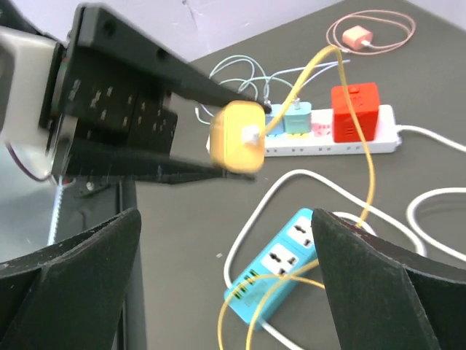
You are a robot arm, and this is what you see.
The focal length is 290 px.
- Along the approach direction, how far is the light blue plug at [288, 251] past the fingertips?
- around 2.9 inches
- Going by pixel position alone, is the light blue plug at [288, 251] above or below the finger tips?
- below
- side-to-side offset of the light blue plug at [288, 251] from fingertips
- 2.9 inches right
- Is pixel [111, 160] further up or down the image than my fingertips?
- up
